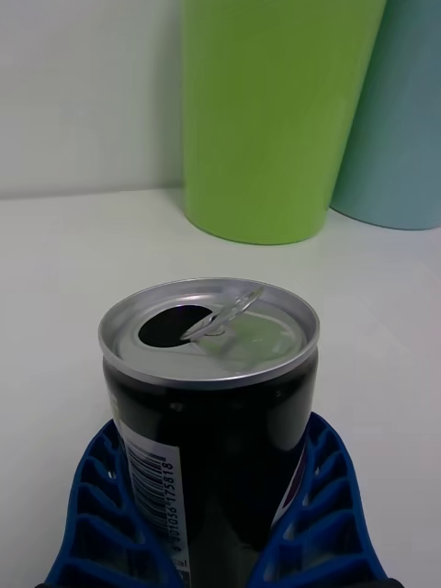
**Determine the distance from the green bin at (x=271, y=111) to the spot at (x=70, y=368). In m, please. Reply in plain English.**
The straight-line distance between the green bin at (x=271, y=111) and the spot at (x=70, y=368) is 0.225 m.

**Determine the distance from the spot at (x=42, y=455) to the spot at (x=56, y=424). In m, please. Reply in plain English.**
The straight-line distance between the spot at (x=42, y=455) and the spot at (x=56, y=424) is 0.016 m.

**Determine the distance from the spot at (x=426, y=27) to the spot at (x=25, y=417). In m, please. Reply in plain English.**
The straight-line distance between the spot at (x=426, y=27) and the spot at (x=25, y=417) is 0.388 m.

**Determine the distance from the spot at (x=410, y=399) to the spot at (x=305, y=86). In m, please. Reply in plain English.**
The straight-line distance between the spot at (x=410, y=399) and the spot at (x=305, y=86) is 0.220 m.

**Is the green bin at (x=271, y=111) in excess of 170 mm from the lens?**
yes

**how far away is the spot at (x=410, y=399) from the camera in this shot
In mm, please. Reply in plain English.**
The spot at (x=410, y=399) is at a depth of 204 mm.

